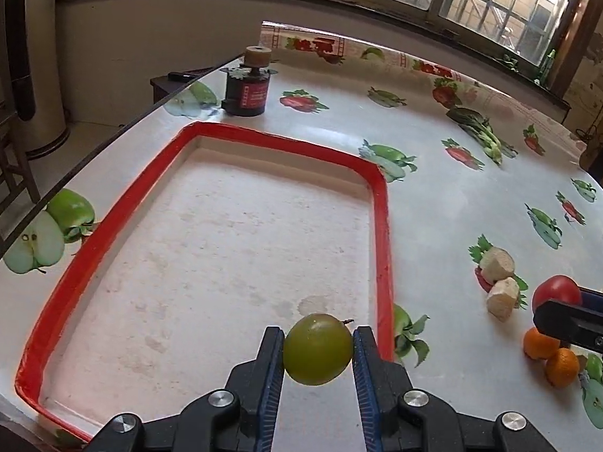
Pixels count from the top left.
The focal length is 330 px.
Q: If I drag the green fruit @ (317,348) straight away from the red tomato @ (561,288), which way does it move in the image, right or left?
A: left
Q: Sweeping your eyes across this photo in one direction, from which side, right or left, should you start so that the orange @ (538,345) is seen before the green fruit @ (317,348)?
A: right
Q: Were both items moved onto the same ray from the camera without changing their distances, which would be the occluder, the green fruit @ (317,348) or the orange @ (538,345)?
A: the green fruit
